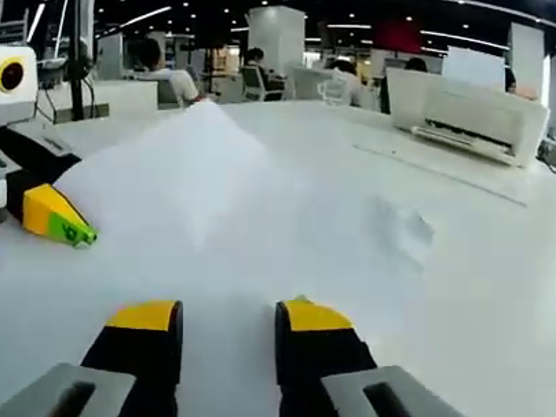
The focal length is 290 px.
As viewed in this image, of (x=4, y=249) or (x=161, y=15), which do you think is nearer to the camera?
(x=4, y=249)

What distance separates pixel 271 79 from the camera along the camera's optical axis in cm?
355.2

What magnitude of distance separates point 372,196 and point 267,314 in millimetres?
177

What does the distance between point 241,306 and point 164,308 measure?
0.043 metres

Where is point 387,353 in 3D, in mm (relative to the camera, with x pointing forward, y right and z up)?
(111, 50, -64)

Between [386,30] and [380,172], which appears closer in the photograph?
[380,172]

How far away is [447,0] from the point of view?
10.772 feet

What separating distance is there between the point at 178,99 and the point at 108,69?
199.0 centimetres

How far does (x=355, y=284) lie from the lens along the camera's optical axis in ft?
0.503

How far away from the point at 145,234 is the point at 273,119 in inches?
18.56

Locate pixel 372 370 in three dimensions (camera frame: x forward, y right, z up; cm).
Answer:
(6.8, 2.7, -4.4)

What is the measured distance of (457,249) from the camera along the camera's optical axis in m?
0.190

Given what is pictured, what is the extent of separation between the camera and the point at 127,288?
126 millimetres

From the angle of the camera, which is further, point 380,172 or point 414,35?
point 414,35

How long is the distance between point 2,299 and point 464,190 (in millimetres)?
434

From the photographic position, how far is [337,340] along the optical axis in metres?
0.085

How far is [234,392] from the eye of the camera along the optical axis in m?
0.090

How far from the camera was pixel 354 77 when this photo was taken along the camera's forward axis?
2.419m

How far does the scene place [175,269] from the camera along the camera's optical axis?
147 mm

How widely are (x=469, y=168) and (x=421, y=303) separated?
1.240 feet

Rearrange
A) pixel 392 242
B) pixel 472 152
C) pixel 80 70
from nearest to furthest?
pixel 392 242
pixel 472 152
pixel 80 70

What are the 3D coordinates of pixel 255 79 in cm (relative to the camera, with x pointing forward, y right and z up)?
(343.4, -25.5, 164.3)

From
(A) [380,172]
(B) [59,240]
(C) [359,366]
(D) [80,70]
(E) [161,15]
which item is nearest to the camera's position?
(C) [359,366]
